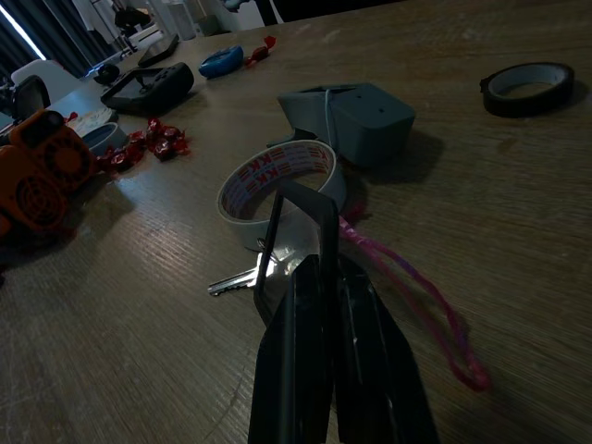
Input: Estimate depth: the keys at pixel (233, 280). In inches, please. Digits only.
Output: 8.5
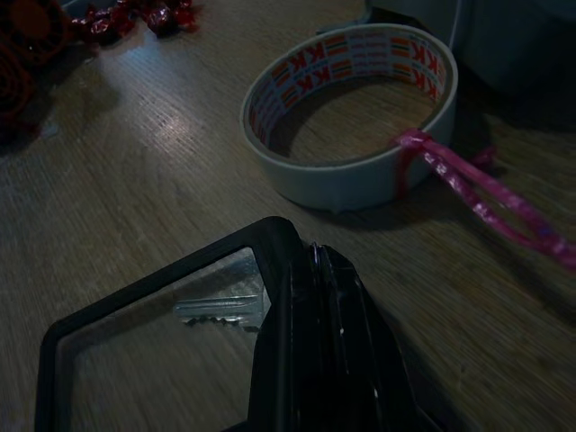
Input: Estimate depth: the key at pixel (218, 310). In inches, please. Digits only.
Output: 5.0
